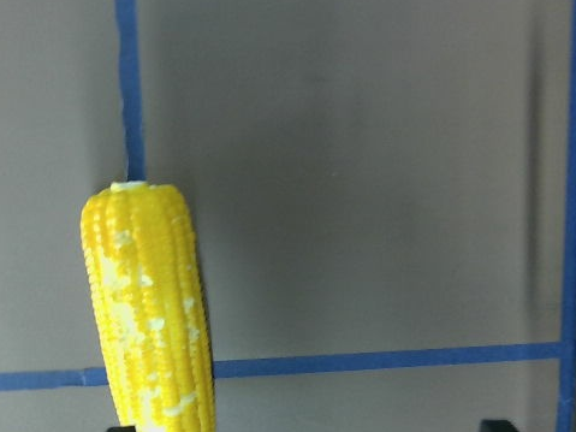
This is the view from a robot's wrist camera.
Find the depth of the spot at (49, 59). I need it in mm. About 270 millimeters from the camera.
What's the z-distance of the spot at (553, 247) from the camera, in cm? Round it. It's 32 centimeters away.
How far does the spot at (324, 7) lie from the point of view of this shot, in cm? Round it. Approximately 29 centimeters.
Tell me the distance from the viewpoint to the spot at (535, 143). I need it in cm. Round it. Around 32 centimeters.
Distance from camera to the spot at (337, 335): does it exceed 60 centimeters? No.
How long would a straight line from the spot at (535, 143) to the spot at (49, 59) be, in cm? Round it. 26 centimeters
